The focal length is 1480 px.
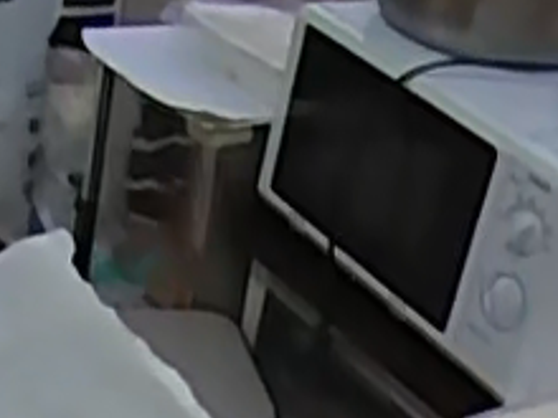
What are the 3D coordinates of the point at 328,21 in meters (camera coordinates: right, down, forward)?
(0.057, -0.216, 1.699)

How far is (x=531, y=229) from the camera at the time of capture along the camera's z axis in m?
1.473

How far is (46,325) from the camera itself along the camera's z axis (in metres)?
0.819

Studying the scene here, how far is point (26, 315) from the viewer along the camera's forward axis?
0.826m

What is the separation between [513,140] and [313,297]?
34.7 cm

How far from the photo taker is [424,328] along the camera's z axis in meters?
1.601

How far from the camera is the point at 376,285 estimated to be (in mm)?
1638

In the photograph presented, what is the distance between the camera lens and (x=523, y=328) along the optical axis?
1548mm

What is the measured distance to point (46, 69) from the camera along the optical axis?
2679mm

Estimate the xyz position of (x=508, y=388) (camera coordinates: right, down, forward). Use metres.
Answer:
(0.248, 0.194, 1.594)

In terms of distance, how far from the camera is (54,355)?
0.807 metres

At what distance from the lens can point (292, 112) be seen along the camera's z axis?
1907 millimetres

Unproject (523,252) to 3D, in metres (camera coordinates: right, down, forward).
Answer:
(0.246, 0.043, 1.487)
